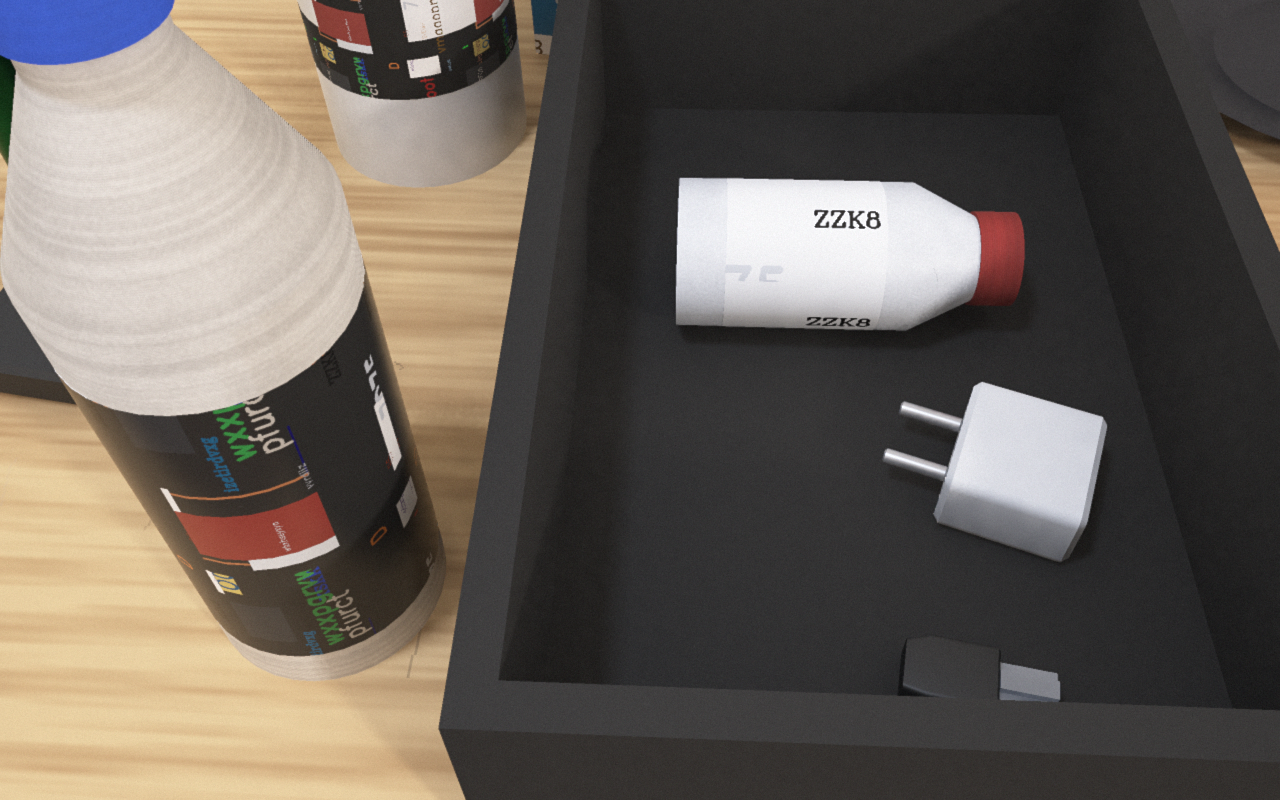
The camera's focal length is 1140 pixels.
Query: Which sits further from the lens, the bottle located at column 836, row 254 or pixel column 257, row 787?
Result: the bottle located at column 836, row 254
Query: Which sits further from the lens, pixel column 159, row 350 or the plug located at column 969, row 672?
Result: the plug located at column 969, row 672
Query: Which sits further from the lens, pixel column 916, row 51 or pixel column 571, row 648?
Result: pixel column 916, row 51
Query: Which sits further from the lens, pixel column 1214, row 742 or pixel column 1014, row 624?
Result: pixel column 1014, row 624
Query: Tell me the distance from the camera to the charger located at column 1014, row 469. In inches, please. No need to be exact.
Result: 12 in
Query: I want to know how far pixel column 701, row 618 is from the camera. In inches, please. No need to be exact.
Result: 12 in
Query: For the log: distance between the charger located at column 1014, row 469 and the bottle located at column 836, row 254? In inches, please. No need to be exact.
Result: 3 in
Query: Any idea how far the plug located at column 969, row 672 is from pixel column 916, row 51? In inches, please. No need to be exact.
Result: 10 in
